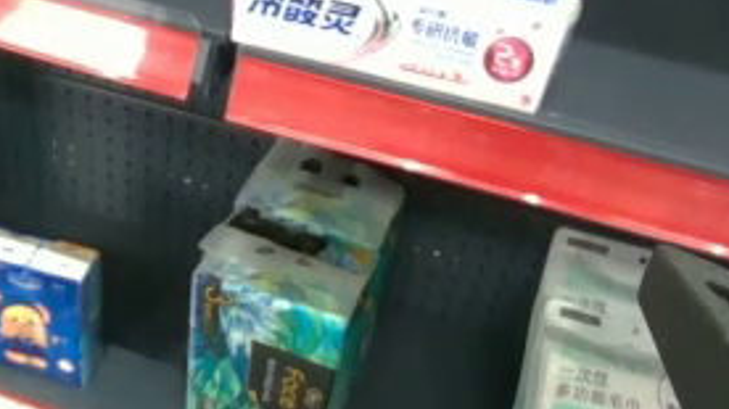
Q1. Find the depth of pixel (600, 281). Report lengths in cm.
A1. 86.7 centimetres.

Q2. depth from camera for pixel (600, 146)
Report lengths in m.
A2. 0.512 metres.

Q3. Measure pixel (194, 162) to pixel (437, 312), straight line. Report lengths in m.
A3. 0.311 metres.

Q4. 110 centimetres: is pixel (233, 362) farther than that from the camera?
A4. No.

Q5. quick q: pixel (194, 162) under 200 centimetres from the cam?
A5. Yes.

